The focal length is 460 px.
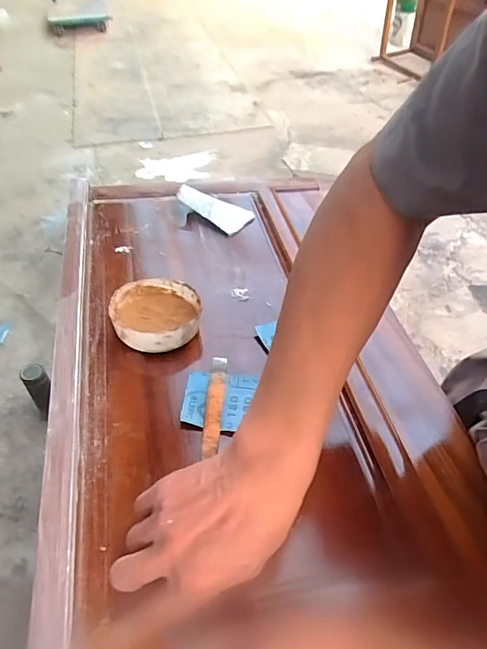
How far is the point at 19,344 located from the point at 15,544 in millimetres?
960

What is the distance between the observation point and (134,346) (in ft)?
1.698

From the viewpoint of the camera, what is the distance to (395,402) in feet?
1.721

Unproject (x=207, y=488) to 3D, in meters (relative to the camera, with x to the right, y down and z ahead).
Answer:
(-0.025, 0.111, 0.309)

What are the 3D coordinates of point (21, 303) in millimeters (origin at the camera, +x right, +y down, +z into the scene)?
(-1071, -102, 2224)

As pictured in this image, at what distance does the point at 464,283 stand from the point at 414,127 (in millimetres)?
2041

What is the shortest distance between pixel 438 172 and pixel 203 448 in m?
0.306

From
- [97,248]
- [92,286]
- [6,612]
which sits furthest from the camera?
[6,612]

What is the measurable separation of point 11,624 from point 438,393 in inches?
48.47

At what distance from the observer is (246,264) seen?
659 mm

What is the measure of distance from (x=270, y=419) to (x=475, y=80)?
0.236 metres

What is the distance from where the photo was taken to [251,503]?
0.989ft

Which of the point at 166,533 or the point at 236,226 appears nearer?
the point at 166,533

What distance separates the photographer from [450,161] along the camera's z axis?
0.277 m

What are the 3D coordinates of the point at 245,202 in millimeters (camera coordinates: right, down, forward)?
(3, -206, 775)

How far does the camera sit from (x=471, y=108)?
0.848 ft

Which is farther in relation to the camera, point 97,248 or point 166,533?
point 97,248

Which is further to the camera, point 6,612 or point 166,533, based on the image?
point 6,612

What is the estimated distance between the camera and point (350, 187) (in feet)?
1.132

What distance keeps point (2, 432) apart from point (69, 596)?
146.6 cm

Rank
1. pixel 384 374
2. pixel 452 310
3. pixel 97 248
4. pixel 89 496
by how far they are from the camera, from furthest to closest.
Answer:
pixel 452 310
pixel 97 248
pixel 384 374
pixel 89 496

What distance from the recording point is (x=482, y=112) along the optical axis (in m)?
0.253

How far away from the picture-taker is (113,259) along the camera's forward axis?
2.175 ft
